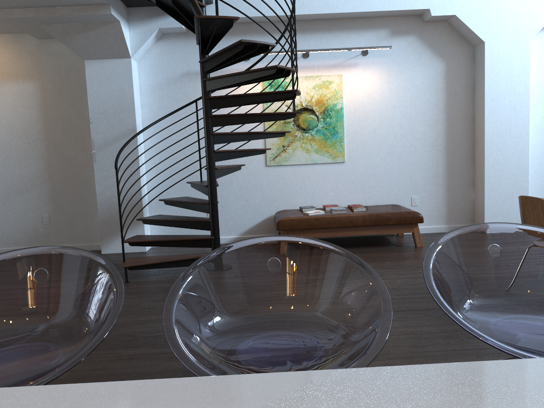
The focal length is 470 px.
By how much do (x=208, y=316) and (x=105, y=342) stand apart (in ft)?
7.80

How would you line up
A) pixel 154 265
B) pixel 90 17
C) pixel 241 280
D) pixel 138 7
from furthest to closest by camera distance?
pixel 138 7, pixel 90 17, pixel 154 265, pixel 241 280

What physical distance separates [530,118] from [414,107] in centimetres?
164

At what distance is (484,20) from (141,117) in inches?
186

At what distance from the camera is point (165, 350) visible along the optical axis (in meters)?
3.06

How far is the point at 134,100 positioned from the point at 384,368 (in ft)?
19.4

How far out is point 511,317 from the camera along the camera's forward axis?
48.9 inches

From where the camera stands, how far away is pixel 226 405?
0.74 m

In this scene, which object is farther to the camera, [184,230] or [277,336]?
[184,230]

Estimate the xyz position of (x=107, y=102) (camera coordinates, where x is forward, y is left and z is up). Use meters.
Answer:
(6.13, 2.14, 1.32)

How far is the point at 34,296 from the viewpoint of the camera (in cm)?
131

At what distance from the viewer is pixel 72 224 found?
21.6 feet

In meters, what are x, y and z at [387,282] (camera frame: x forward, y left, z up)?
(4.35, -1.07, -0.73)

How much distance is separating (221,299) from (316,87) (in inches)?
219

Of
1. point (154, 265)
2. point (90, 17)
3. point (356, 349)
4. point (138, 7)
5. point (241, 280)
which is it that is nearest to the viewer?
point (356, 349)

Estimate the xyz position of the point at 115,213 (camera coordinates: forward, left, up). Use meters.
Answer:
(6.29, 2.10, -0.12)

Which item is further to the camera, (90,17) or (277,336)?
(90,17)

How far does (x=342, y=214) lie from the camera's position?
581cm

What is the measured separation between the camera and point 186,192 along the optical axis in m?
6.58

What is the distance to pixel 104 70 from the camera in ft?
20.0

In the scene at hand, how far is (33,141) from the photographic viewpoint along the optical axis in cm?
646

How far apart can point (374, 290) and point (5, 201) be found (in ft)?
22.0
